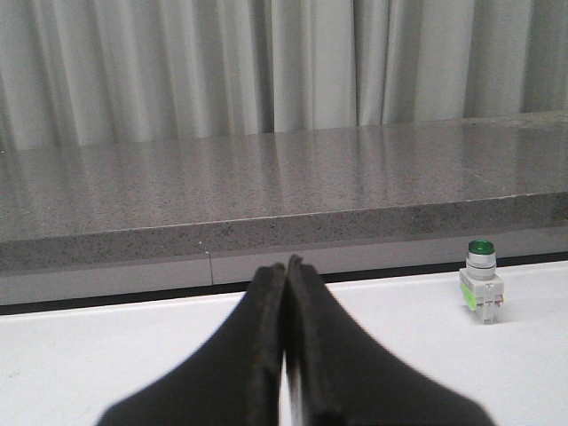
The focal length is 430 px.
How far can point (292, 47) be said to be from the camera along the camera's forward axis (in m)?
1.106

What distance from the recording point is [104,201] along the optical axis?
62.8 centimetres

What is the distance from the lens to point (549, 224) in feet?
1.786

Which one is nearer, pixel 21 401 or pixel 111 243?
pixel 21 401

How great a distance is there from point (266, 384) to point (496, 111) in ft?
4.362

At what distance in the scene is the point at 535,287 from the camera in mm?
511

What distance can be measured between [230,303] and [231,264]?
0.151 ft

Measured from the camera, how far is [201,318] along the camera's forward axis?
49.4 cm

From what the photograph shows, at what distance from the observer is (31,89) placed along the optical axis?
106.9 cm

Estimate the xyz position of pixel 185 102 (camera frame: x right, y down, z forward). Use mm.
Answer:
(-258, -237, 1138)

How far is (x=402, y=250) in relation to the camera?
55.0 cm

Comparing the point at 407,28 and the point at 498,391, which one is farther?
the point at 407,28

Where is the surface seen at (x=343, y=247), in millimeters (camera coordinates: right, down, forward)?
(74, 67, 542)

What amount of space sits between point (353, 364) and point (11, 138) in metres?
1.238

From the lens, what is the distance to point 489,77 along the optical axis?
3.982 ft

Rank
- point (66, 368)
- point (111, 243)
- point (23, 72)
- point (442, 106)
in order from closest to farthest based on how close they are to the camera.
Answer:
1. point (66, 368)
2. point (111, 243)
3. point (23, 72)
4. point (442, 106)

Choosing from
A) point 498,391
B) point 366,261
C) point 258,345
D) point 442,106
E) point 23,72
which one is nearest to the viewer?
point 258,345

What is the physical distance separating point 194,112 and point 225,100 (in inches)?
3.49

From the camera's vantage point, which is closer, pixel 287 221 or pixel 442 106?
pixel 287 221

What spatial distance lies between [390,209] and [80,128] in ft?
2.881

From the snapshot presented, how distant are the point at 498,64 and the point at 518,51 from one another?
0.058 m

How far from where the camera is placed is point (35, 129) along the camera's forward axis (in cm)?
109.8

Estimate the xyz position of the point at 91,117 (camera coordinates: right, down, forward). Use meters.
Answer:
(-0.488, -0.191, 1.108)
